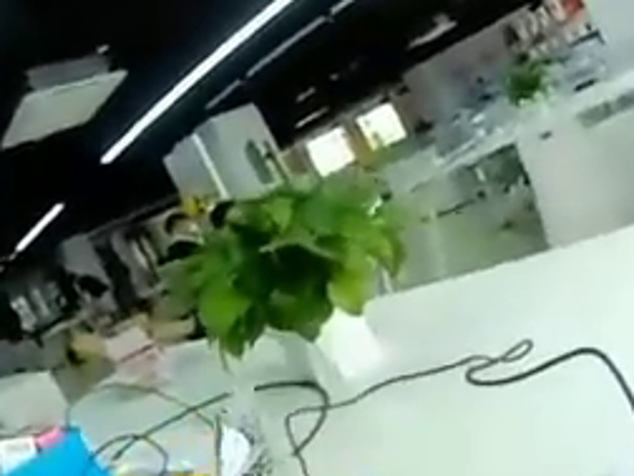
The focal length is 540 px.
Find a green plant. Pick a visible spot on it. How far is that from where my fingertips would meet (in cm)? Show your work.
Where the fingertips would meet: at (292, 446), depth ≈ 12.8 cm
Green plant: at (300, 250), depth ≈ 70.8 cm
Ahead = object depth - fingertip depth = 70.8 - 12.8 = 58.0 cm
Right of the fingertips ≈ 5.9 cm
Down from the fingertips ≈ -2.6 cm
Total distance = sqrt(ahead^2 + right^2 + down^2) = sqrt(58.0^2 + 5.9^2 + (-2.6)^2) = 58.4 cm
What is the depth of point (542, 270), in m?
0.770
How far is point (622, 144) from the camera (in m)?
0.753
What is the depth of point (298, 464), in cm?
60.0
